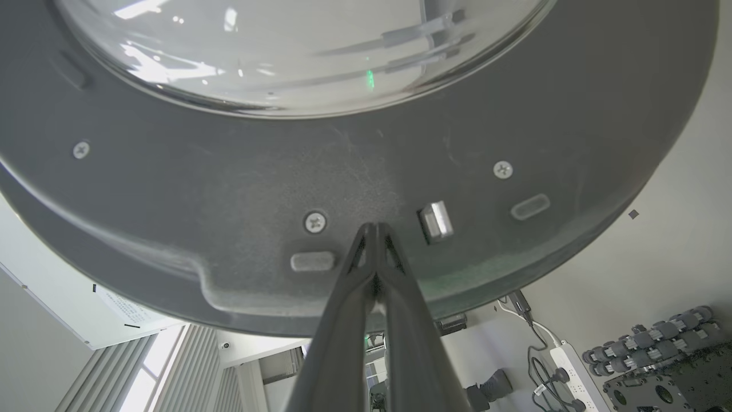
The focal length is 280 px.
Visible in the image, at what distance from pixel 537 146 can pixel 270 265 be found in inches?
6.14

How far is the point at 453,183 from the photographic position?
15.1cm

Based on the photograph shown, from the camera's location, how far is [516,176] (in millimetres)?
150

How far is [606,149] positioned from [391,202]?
121mm

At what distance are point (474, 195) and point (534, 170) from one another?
0.118 ft

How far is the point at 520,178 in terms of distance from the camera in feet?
0.491

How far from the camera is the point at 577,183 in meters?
0.146

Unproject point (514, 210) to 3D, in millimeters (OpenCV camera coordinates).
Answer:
(76, -9, 144)

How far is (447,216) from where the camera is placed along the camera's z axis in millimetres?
145

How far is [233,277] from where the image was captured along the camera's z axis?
0.139 m

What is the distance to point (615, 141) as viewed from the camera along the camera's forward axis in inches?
5.91

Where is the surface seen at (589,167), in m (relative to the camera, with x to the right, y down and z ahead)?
(0.119, -0.032, 0.148)

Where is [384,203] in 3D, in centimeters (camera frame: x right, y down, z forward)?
(1.0, -1.3, 14.9)

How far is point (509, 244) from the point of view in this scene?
13.9 cm

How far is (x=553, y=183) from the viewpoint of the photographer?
0.147 meters
